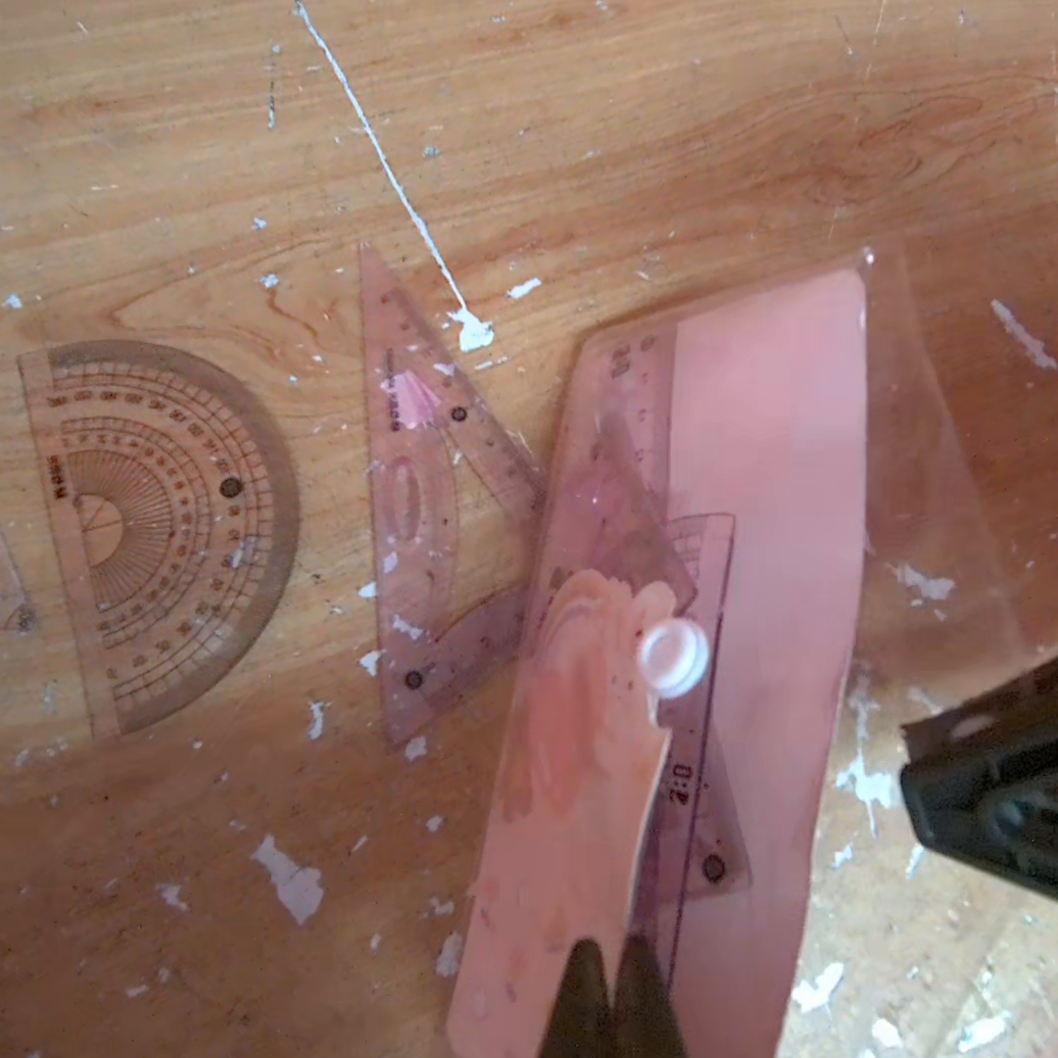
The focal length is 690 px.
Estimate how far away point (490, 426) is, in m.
0.188
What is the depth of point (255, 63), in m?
0.211
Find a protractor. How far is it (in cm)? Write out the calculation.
Pixel: (161, 453)
Endpoints: (138, 342), (212, 685)
Size in pixels = √((212 − 138)² + (685 − 342)²) = 351 px
Physical size ≈ 9.1 cm
Depth = focal length × physical size ÷ size in pixels = 690 × 9.1 ÷ 351 = 17.9 cm
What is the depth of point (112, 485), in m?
0.173
